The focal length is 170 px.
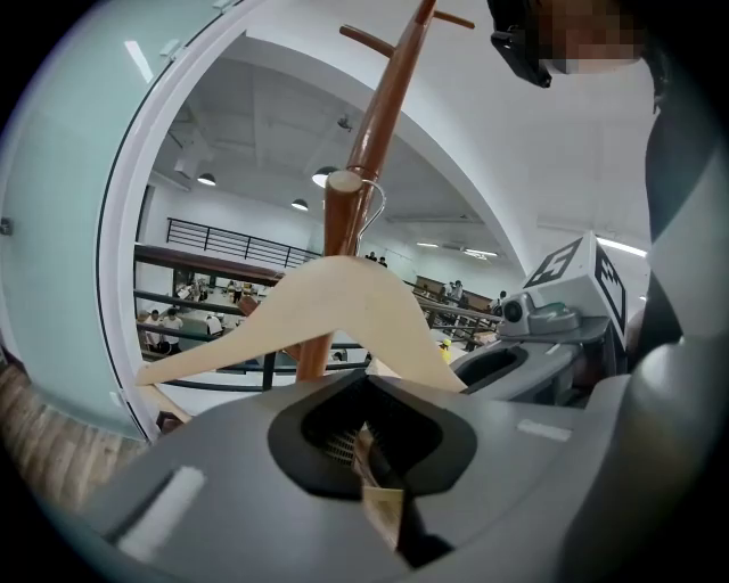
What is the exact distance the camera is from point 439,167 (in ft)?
4.278

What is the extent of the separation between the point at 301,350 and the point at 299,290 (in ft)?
0.376

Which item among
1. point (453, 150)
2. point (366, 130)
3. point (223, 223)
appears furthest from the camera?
point (223, 223)

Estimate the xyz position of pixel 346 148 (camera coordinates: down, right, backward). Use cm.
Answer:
(-323.8, -40.3, -329.8)

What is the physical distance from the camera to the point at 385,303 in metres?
0.090

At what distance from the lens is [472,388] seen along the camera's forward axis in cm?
8.2

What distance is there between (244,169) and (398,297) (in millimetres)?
7229

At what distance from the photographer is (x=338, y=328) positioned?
87 mm

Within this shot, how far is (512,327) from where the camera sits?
0.392 feet

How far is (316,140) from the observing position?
124.79 inches

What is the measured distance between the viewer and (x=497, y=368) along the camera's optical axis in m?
0.111

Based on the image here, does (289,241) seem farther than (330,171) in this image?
Yes

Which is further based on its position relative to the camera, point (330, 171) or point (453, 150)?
point (330, 171)

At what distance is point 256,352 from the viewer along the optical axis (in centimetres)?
8.1

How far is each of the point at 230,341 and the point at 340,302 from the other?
6.7 centimetres

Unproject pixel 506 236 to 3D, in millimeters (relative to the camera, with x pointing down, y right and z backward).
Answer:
(-794, 2126, -2091)

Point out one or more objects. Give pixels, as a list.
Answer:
- brown coat rack (382, 103)
- curved glass wall (68, 227)
- pale wooden clothes hanger (332, 302)

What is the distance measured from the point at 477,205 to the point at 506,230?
82.6 centimetres
